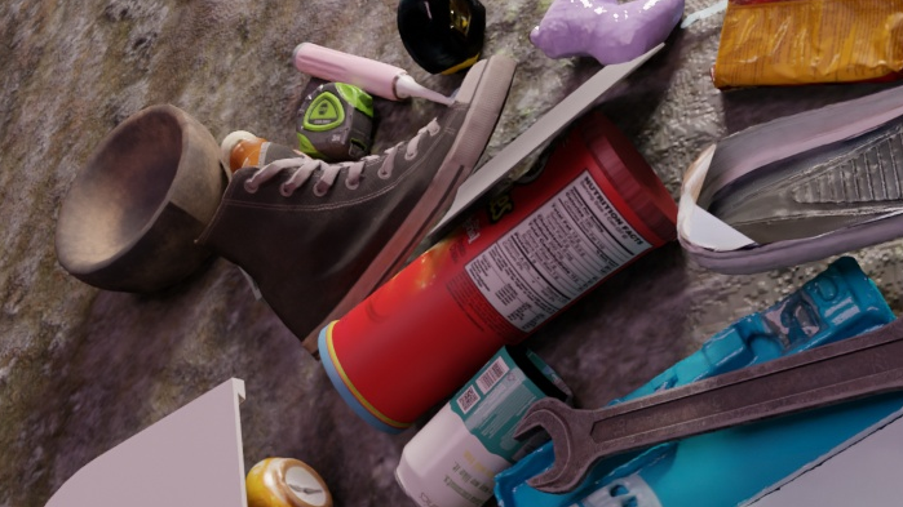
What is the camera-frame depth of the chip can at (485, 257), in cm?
69.7
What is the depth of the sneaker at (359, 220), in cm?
77.7
